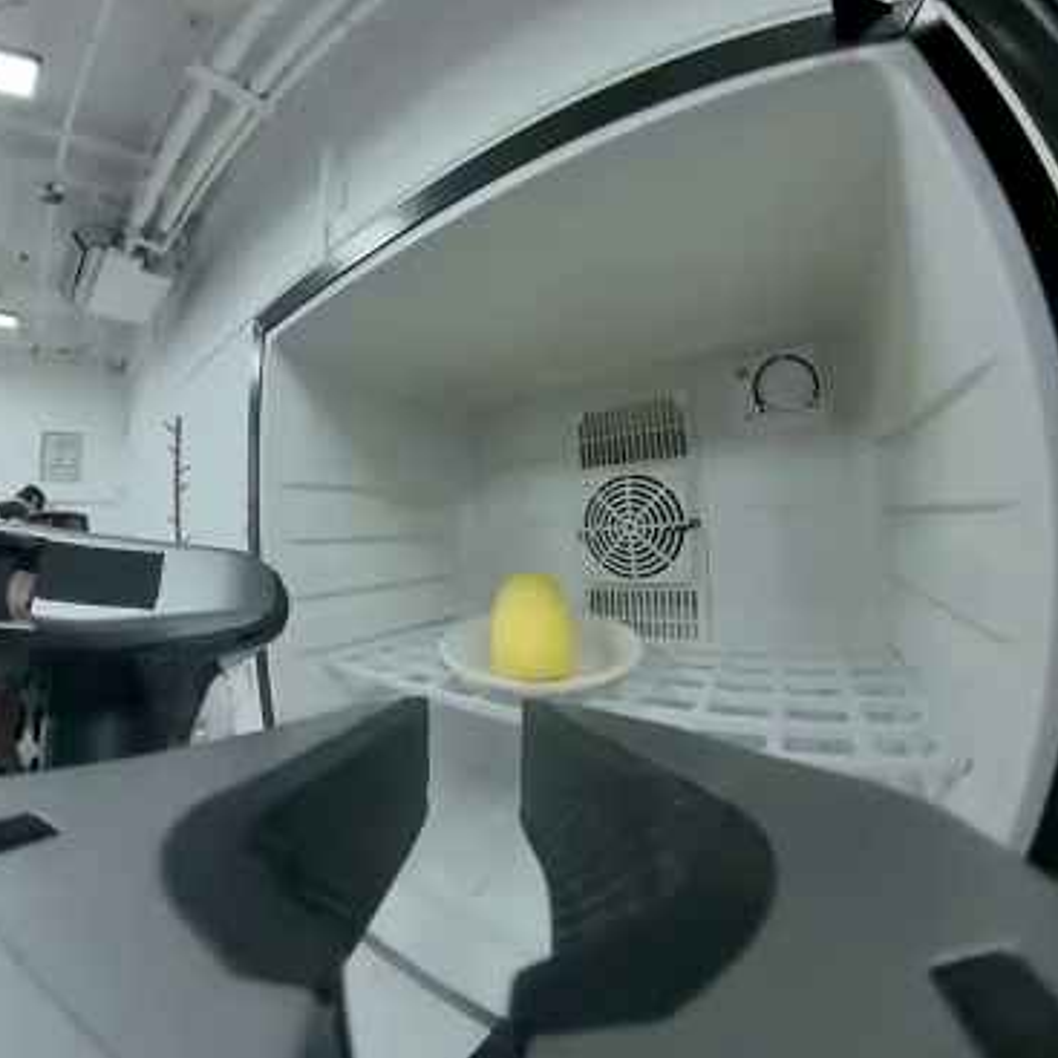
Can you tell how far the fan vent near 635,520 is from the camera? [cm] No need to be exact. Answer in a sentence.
The camera sees the fan vent near 635,520 at a depth of 32 cm.

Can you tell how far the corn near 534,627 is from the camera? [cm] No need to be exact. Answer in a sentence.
The camera sees the corn near 534,627 at a depth of 21 cm.

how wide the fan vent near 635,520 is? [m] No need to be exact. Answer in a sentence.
The true width of the fan vent near 635,520 is 0.08 m.

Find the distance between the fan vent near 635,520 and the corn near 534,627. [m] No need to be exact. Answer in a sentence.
The fan vent near 635,520 and the corn near 534,627 are 0.16 m apart.

